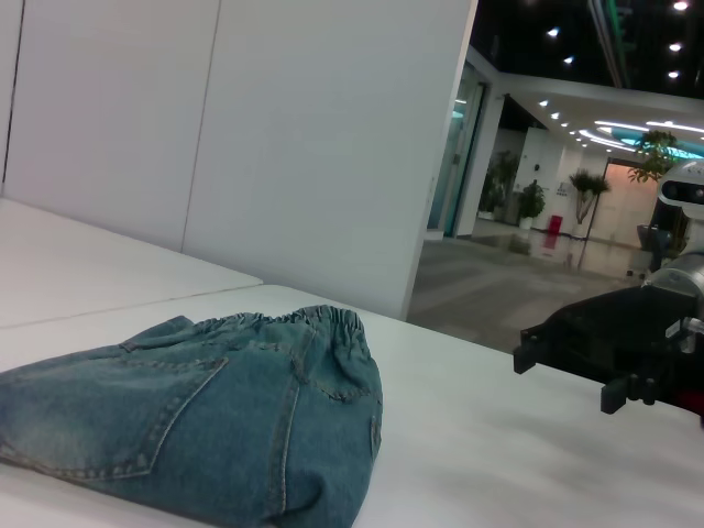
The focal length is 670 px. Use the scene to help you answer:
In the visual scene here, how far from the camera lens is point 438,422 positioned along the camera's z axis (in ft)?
1.902

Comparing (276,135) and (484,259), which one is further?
(484,259)

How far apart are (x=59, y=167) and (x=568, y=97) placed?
5.704 m

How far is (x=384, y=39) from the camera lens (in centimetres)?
93.6

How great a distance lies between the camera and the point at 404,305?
37.98 inches

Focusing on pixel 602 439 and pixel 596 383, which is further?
pixel 596 383

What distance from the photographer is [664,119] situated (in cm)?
588.4

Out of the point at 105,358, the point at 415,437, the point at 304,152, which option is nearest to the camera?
the point at 105,358

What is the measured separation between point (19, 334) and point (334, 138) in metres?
0.533

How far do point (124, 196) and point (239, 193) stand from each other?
0.233 metres

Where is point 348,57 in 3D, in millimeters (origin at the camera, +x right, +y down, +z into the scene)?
(4, -299, 961)

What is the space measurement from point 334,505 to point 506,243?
6.223 metres

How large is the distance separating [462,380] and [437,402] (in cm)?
9.0

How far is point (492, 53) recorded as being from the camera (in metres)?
6.309

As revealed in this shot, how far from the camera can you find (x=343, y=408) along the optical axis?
17.23 inches

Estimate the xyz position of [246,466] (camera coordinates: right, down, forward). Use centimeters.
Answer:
(-5.4, 10.9, 36.7)

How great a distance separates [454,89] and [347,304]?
340mm

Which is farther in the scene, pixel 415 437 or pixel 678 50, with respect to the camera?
pixel 678 50

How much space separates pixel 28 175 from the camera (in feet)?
4.100

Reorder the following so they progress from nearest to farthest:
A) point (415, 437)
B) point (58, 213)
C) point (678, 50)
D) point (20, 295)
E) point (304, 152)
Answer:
1. point (415, 437)
2. point (20, 295)
3. point (304, 152)
4. point (58, 213)
5. point (678, 50)

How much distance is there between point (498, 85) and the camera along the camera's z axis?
6347 mm

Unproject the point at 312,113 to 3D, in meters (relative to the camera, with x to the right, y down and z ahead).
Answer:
(-0.048, -0.227, 0.993)

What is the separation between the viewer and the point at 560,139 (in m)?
6.178
